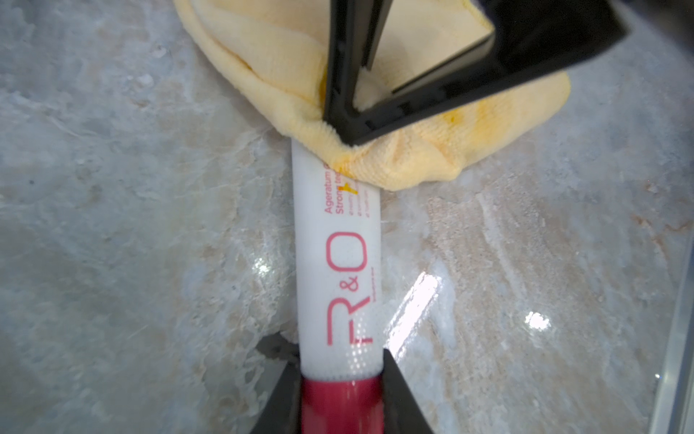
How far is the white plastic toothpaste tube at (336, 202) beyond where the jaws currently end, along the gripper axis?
19 mm.
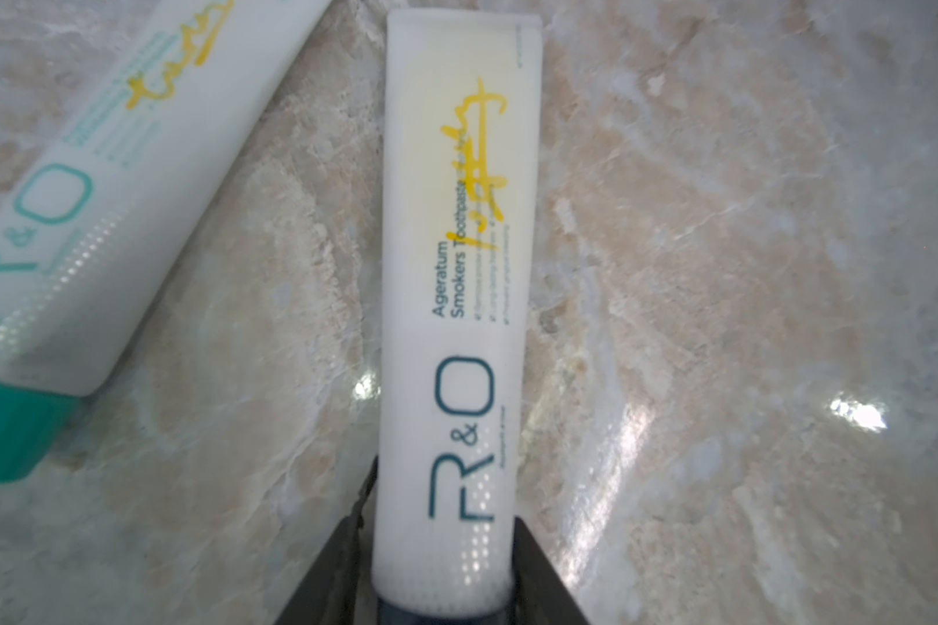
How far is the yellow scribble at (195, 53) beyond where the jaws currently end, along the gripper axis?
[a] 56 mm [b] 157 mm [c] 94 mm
[a]
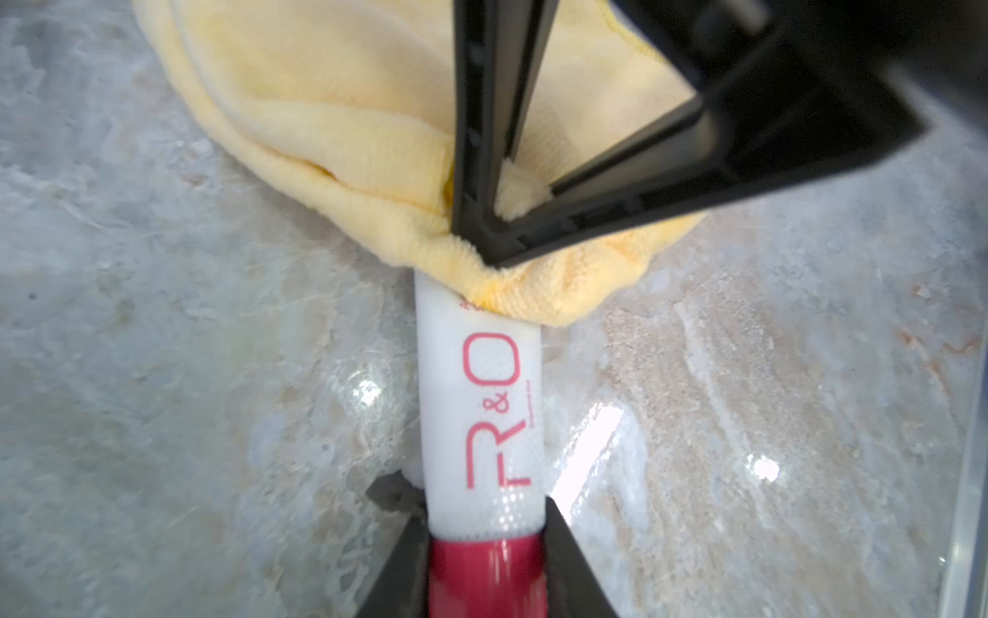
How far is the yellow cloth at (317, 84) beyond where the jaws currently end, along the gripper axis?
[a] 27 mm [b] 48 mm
[b]
